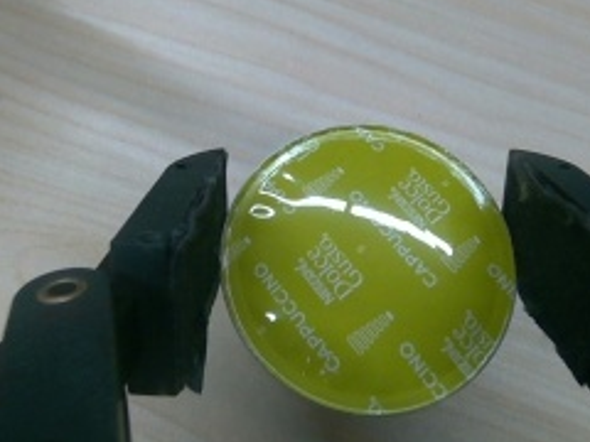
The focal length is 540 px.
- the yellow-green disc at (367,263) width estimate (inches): 1.9
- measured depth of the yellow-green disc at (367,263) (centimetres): 8.6
